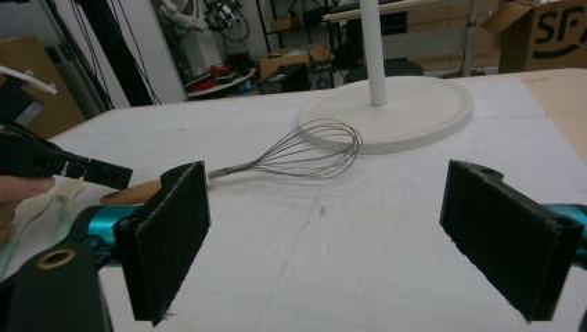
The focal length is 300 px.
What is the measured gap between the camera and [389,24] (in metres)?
2.46

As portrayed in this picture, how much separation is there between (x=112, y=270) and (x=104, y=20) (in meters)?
1.48

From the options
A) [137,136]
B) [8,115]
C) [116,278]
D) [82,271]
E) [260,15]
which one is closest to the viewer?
[82,271]

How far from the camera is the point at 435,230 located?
197mm

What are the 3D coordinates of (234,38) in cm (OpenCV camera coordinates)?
(-67.4, -144.7, 341.1)

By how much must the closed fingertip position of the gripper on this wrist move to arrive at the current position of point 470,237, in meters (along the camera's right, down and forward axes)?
(0.043, 0.015, -0.024)

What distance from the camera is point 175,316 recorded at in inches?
7.22

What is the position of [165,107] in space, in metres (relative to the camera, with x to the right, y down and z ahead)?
(-0.270, -0.122, 0.630)

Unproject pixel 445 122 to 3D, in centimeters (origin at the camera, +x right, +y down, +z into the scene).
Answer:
(14.9, -4.2, 29.6)

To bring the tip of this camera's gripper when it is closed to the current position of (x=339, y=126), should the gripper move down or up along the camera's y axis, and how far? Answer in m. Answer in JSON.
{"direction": "up", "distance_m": 0.050}

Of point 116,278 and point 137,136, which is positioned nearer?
point 116,278

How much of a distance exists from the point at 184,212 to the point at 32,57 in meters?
2.31

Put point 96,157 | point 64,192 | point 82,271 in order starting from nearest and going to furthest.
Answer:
1. point 82,271
2. point 64,192
3. point 96,157

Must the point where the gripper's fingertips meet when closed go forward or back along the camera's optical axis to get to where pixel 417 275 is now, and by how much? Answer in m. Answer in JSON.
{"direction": "forward", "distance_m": 0.060}

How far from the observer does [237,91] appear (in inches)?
120.09

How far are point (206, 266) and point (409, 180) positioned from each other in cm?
17.1

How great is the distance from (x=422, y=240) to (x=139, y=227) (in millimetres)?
178

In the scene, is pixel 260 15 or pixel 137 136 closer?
pixel 137 136

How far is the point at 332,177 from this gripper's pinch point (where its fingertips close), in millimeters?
165

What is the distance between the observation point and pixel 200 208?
9.4 cm

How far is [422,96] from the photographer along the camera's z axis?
360 millimetres

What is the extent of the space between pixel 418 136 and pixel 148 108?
1.874 ft

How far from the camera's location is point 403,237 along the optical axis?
0.20m

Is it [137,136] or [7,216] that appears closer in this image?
[7,216]

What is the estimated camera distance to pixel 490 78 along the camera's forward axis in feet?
1.28

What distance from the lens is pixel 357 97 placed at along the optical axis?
0.40 meters

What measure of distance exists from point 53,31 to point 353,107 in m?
2.29
